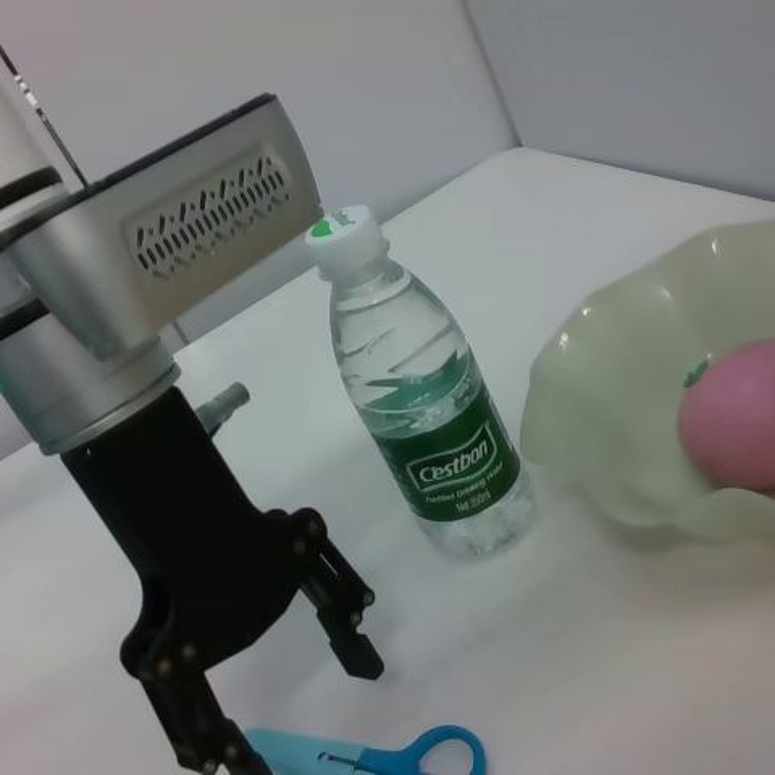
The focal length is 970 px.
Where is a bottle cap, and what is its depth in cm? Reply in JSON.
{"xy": [344, 241], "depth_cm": 40.2}
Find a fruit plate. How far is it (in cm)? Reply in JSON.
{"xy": [743, 283], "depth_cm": 50.3}
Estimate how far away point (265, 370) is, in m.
0.75
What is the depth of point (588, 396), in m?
0.49
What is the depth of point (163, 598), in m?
0.34
